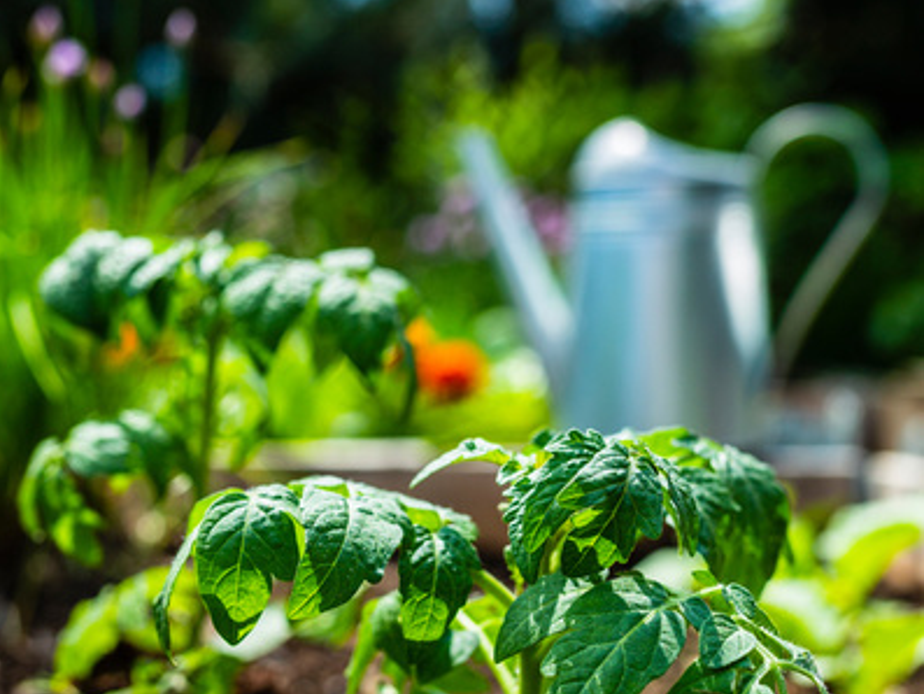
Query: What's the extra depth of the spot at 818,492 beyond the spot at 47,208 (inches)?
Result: 10.5 inches.
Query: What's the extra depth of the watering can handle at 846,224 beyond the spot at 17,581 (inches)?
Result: 6.3 inches.
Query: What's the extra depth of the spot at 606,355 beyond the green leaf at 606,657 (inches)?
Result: 24.0 inches.
